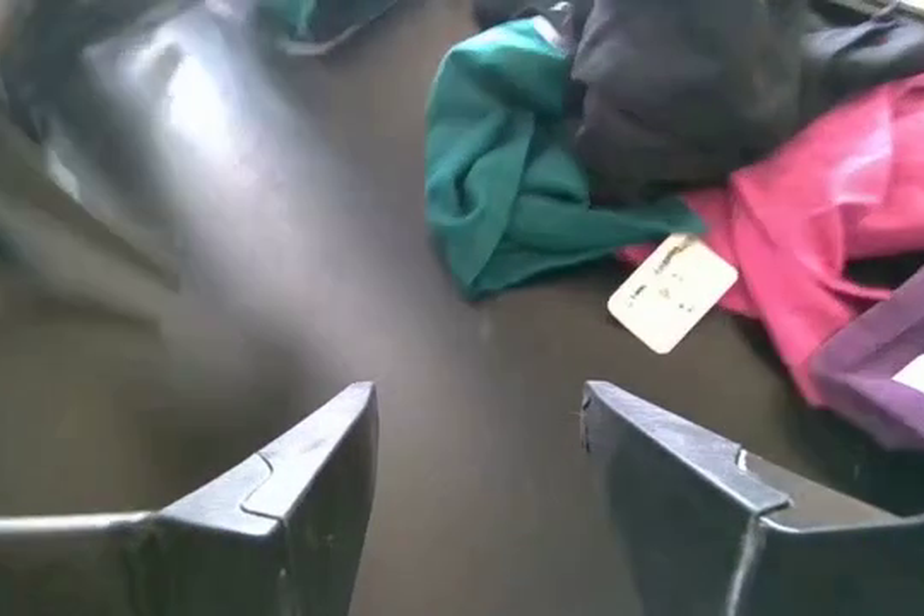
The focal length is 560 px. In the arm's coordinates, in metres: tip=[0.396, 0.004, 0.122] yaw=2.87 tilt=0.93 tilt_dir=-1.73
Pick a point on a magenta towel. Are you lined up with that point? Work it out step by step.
Magenta towel: at (837, 171)
Going straight down, the gripper lands at: (510, 526)
Gap right in the image ≈ 0.146 m
Gap up in the image ≈ 0.128 m
Image right, in the arm's axes = (cos(yaw), sin(yaw)) = (cos(2.87), sin(2.87)) = (-0.963, 0.268)
Image up, in the arm's axes = (-sin(yaw), cos(yaw)) = (-0.268, -0.963)
Move = gap right × image right + gap up × image up = 0.146 × (-0.963, 0.268) + 0.128 × (-0.268, -0.963) = (-0.175, -0.084) m
New position = tip + move = (0.396, 0.004) + (-0.175, -0.084) = (0.221, -0.080) m
Distance to move = √((-0.175)² + (-0.084)²) = 0.194 m
Lined up (within 0.02 m)? 0.194 ≥ 0.02, so no
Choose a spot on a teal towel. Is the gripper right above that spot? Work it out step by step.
Teal towel: at (502, 165)
Going straight down, the gripper lands at: (510, 526)
Gap right in the image ≈ 0.008 m
Gap up in the image ≈ 0.157 m
Image right, in the arm's axes = (cos(yaw), sin(yaw)) = (cos(2.87), sin(2.87)) = (-0.963, 0.268)
Image up, in the arm's axes = (-sin(yaw), cos(yaw)) = (-0.268, -0.963)
Move = gap right × image right + gap up × image up = 0.008 × (-0.963, 0.268) + 0.157 × (-0.268, -0.963) = (-0.050, -0.149) m
New position = tip + move = (0.396, 0.004) + (-0.050, -0.149) = (0.346, -0.145) m
Distance to move = √((-0.050)² + (-0.149)²) = 0.157 m
Lined up (within 0.02 m)? 0.157 ≥ 0.02, so no
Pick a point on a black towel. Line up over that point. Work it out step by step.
Black towel: at (698, 88)
Going straight down, the gripper lands at: (510, 526)
Gap right in the image ≈ 0.090 m
Gap up in the image ≈ 0.156 m
Image right, in the arm's axes = (cos(yaw), sin(yaw)) = (cos(2.87), sin(2.87)) = (-0.963, 0.268)
Image up, in the arm's axes = (-sin(yaw), cos(yaw)) = (-0.268, -0.963)
Move = gap right × image right + gap up × image up = 0.090 × (-0.963, 0.268) + 0.156 × (-0.268, -0.963) = (-0.128, -0.126) m
New position = tip + move = (0.396, 0.004) + (-0.128, -0.126) = (0.268, -0.122) m
Distance to move = √((-0.128)² + (-0.126)²) = 0.180 m
Lined up before moving (within 0.02 m)? 0.180 ≥ 0.02, so no
